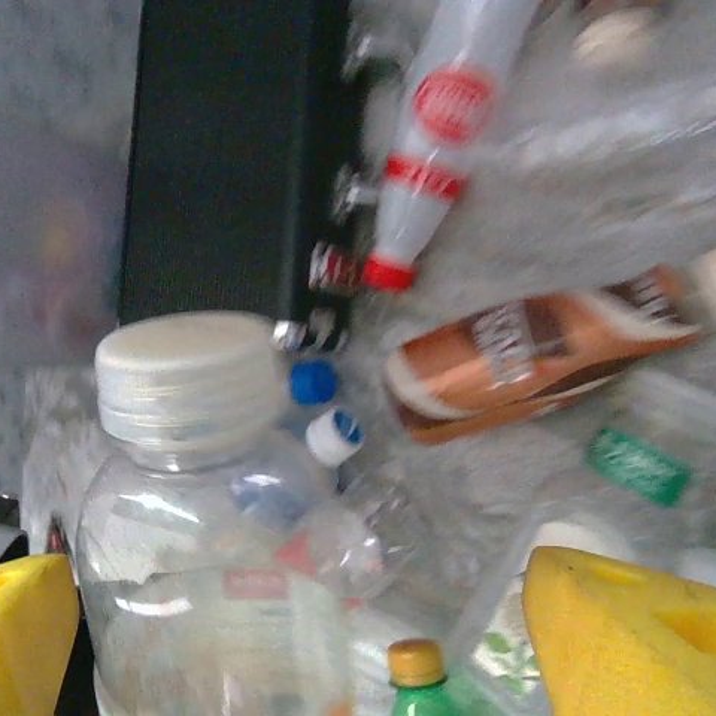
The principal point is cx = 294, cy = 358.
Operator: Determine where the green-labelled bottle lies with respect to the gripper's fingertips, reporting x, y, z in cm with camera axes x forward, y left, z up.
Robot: (21.4, -6.4, -12.7)
